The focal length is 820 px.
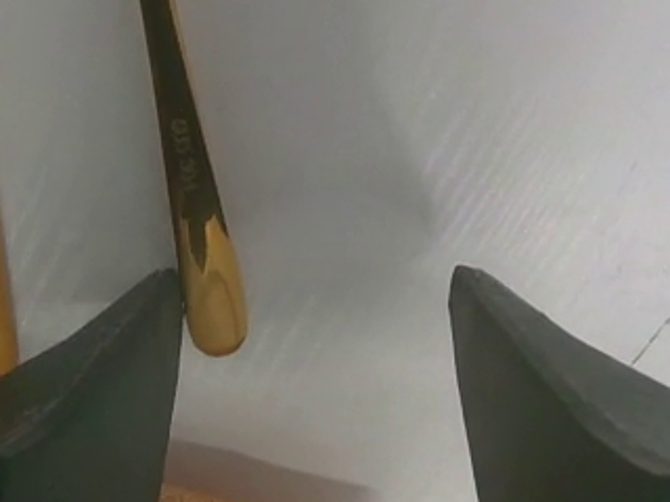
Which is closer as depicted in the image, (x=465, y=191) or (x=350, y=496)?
(x=465, y=191)

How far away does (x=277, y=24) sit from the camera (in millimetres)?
131

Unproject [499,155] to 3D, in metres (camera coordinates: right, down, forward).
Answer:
(0.030, -0.018, 0.155)

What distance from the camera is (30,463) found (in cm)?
7.5

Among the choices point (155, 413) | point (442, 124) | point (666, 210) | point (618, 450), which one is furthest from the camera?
point (666, 210)

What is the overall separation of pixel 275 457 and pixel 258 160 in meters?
0.07

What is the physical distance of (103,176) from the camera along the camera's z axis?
0.444 ft

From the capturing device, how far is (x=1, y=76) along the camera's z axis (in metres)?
0.12

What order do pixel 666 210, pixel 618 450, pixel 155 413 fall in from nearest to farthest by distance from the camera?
pixel 618 450 → pixel 155 413 → pixel 666 210

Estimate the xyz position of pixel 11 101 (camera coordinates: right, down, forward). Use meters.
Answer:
(-0.052, -0.024, 0.125)

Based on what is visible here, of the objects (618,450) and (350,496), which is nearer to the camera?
(618,450)

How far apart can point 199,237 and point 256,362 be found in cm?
3.3

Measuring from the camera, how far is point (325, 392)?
0.555 feet

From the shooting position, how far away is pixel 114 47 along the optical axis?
0.13 m

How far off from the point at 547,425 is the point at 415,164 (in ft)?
0.22

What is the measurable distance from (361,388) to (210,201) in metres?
0.06

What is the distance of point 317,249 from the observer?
0.502 ft

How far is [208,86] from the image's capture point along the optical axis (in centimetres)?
13.3

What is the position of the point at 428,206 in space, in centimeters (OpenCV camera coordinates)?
(1.7, -0.9, 15.5)

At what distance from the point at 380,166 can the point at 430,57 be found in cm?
2.1

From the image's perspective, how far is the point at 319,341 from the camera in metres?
0.16

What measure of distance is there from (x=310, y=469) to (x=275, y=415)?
18mm

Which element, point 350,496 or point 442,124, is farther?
point 350,496
